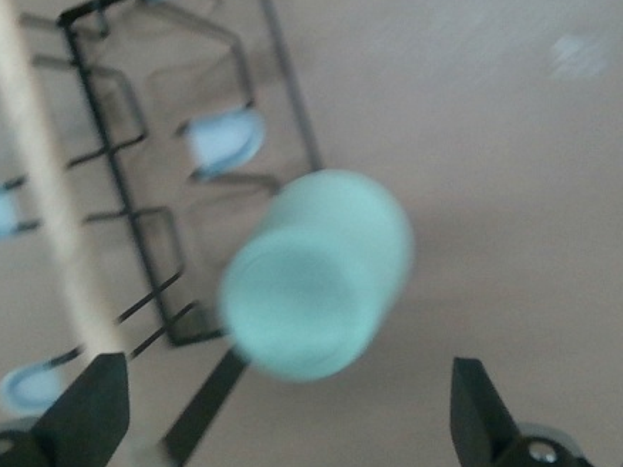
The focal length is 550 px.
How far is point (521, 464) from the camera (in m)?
0.101
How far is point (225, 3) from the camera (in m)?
0.344
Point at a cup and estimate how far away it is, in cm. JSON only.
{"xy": [316, 275], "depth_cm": 20.2}
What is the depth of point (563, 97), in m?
0.326
